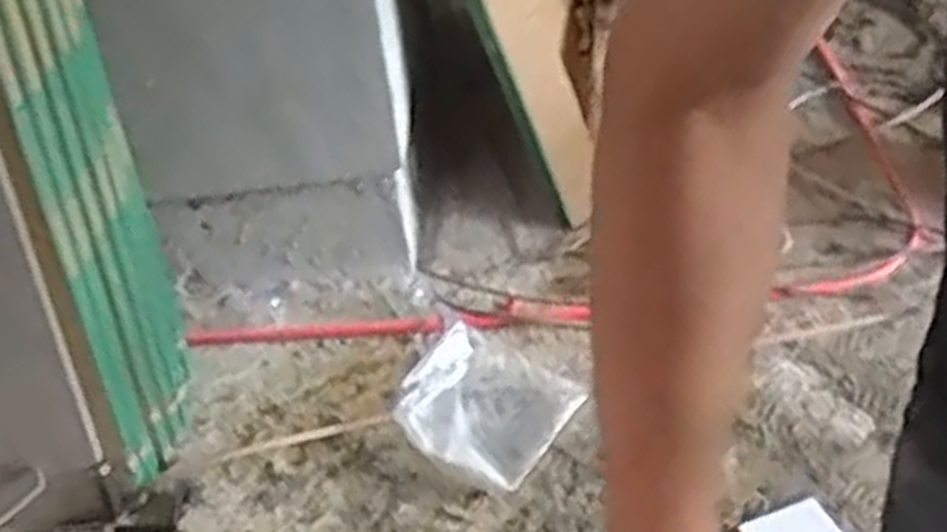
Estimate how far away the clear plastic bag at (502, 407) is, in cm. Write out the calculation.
Edge pixels: (417, 360), (544, 456)
Physical span ≈ 20.3 cm
Span in pixels = √((544 − 417)² + (456 − 360)²) = 159 px
Focal length ≈ 1180 px
Distance from the camera = focal length × physical span / span in pixels = 1180 × 20.3 / 159 = 150.7 cm
